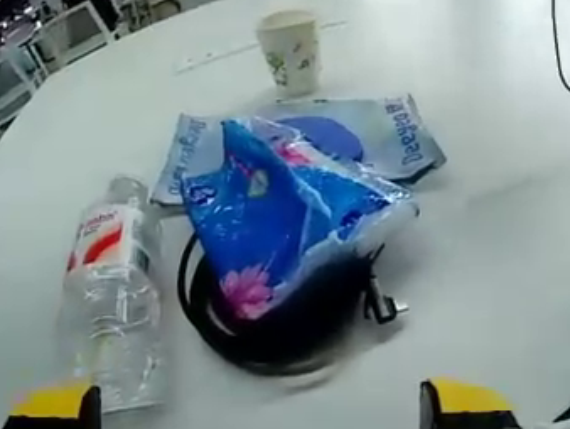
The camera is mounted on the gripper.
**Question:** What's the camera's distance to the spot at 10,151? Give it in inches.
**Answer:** That's 20.4 in.

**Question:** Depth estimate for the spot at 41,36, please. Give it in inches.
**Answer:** About 80.5 in from the camera.

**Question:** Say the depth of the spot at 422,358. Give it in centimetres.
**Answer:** About 15.8 cm from the camera.

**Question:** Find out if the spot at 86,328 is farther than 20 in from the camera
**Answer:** no

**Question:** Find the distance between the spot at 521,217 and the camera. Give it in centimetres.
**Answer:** Somewhere near 20.1 cm.

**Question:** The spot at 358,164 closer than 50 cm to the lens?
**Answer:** yes

